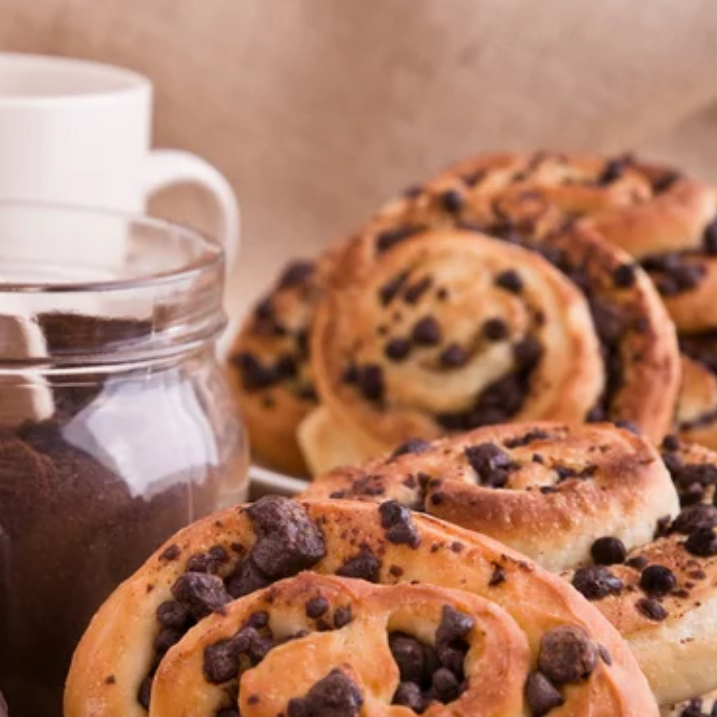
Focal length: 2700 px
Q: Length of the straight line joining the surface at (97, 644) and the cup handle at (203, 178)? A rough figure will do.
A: 25 centimetres
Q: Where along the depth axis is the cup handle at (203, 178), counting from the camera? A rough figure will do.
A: 71 centimetres
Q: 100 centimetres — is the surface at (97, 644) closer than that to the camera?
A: Yes
